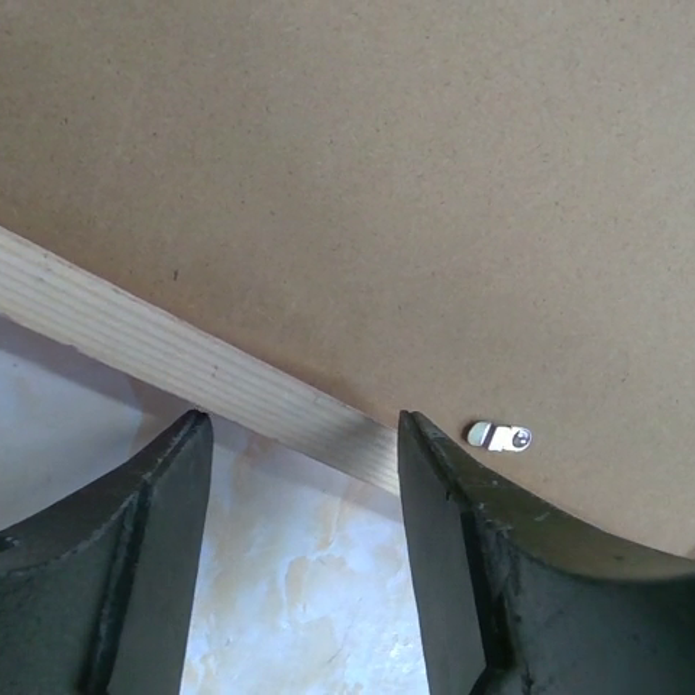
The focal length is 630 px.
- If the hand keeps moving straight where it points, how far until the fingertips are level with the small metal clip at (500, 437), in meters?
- 0.017 meters
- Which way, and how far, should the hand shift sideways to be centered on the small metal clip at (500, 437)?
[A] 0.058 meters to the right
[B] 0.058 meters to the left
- [A]
